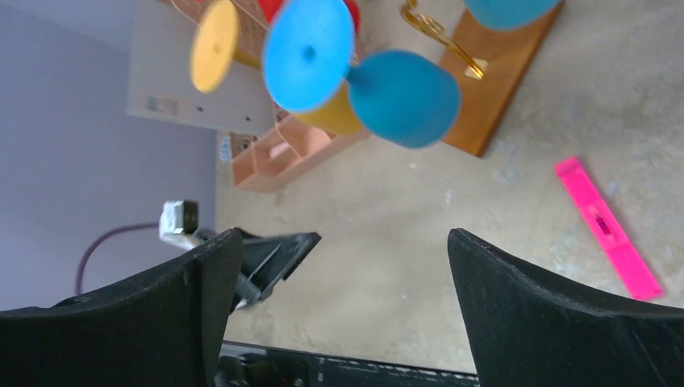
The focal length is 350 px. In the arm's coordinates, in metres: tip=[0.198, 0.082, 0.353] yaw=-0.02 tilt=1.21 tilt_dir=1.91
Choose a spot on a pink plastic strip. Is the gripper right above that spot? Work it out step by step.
Pink plastic strip: pixel (637, 277)
Where the gripper would land: (555, 249)
Offset right in the picture ≈ 0.071 m
Offset up in the picture ≈ -0.030 m
Picture right, in the arm's axes = (cos(yaw), sin(yaw)) = (cos(-0.02), sin(-0.02)) = (1.000, -0.020)
Picture up, in the arm's axes = (-sin(yaw), cos(yaw)) = (0.020, 1.000)
Move = offset right × picture right + offset up × picture up = 0.071 × (1.000, -0.020) + (-0.030) × (0.020, 1.000) = (0.070, -0.031) m
New position = tip + move = (0.198, 0.082) + (0.070, -0.031) = (0.268, 0.051) m
Length of the move = √(0.070² + (-0.031)²) = 0.077 m
Lined up (within 0.02 m)? 0.077 ≥ 0.02, so no
